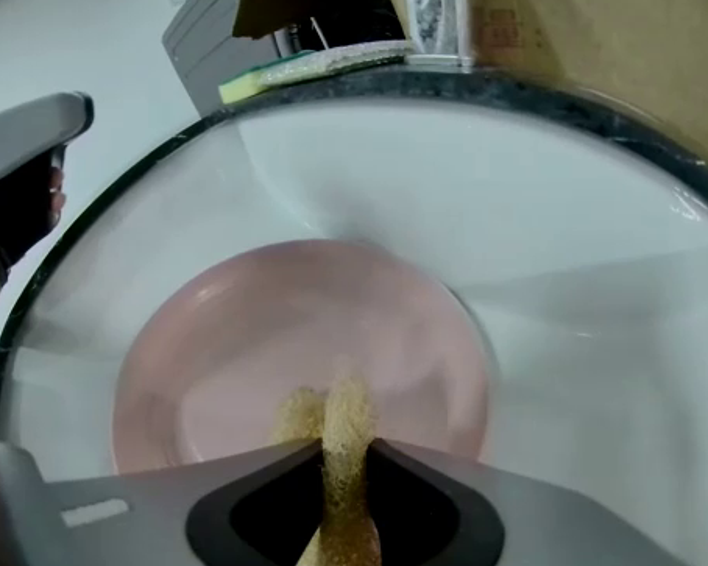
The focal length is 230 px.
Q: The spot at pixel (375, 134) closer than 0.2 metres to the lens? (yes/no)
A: Yes.
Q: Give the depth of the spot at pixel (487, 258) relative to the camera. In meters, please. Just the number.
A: 0.150
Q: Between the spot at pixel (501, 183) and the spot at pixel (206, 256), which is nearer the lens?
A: spot at pixel (501, 183)
